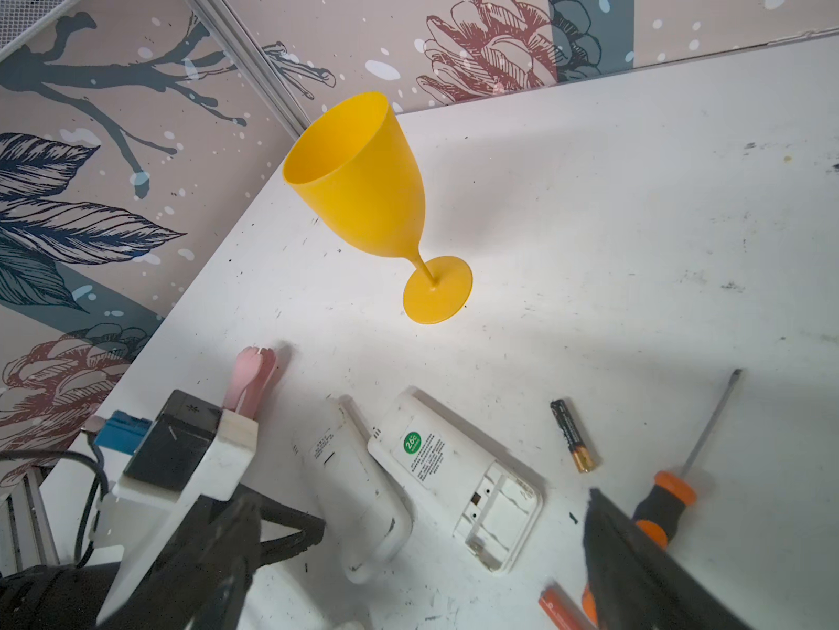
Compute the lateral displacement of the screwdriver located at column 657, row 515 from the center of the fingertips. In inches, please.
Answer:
Right: 4.8 in.
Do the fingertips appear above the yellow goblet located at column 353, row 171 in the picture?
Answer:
No.
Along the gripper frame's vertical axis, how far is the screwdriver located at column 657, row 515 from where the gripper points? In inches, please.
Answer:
Down: 3.2 in.
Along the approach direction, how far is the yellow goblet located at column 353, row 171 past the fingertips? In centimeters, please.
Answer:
15.8 cm.
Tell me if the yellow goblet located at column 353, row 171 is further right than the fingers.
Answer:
No.
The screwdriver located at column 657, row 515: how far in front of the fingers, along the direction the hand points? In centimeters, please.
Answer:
5.4 cm.
